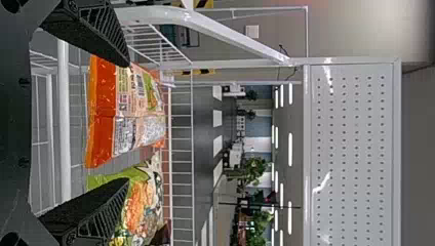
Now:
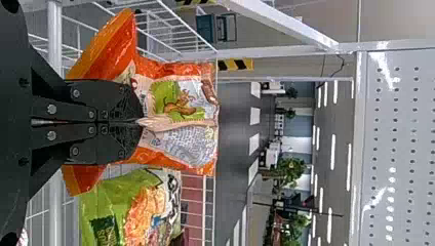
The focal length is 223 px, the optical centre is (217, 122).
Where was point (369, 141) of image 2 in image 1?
[314, 134]
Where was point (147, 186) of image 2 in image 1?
[139, 180]
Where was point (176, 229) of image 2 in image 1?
[161, 220]
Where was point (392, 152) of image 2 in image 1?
[331, 142]
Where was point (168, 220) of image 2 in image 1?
[156, 212]
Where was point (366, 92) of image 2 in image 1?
[311, 96]
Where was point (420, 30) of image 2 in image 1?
[353, 42]
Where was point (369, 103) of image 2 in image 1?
[313, 104]
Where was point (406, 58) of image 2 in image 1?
[337, 71]
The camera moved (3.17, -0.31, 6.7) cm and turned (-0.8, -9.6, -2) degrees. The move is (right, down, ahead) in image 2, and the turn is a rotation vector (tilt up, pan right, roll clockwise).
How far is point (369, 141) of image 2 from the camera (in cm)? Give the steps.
Match in image 1: (314, 134)
Lens distortion: small
Without the rotation = (314, 134) rotated by (0.8, 9.6, 2) degrees = (362, 136)
Parallax in x = 362 - 369 = -7 px, too small to triangulate
Depth by eye: about 36.2 cm
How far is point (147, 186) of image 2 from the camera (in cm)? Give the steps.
Match in image 1: (139, 180)
Lens distortion: small
Without the rotation = (139, 180) rotated by (0.8, 9.6, 2) degrees = (177, 172)
Parallax in x = 177 - 147 = 30 px
Pixels from centre = 177 - 217 = -40 px
Depth = (focal length * move right - pixels from centre * move ahead) / parallax = (223 * 3.17 - (-40) * 6.7) / 30 = (706.91 - (-268)) / 30 = 974.91 / 30 = 32.5 cm
